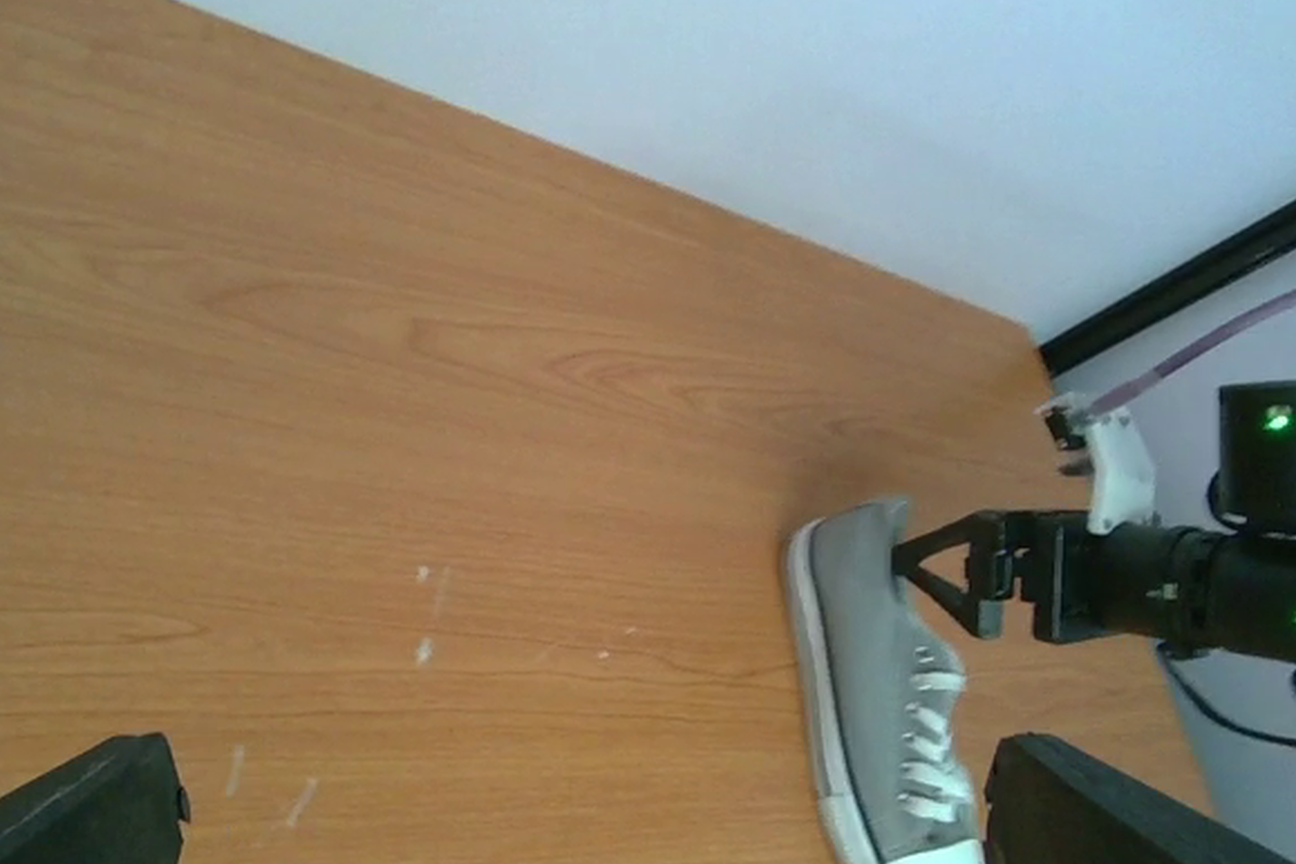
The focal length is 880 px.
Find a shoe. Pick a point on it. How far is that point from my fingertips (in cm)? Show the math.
Where the fingertips would meet: at (582, 787), depth ≈ 9.5 cm
Shoe: at (887, 715), depth ≈ 49.5 cm
Ahead = object depth − fingertip depth = 49.5 − 9.5 = 40.0 cm
Right of the fingertips ≈ 17.6 cm
Down from the fingertips ≈ 10.4 cm
Total distance = √(ahead² + right² + down²) = √(40.0² + 17.6² + 10.4²) = 44.9 cm
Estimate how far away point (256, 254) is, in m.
0.46
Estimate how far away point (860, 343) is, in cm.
73.1
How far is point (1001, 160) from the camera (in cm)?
69.5
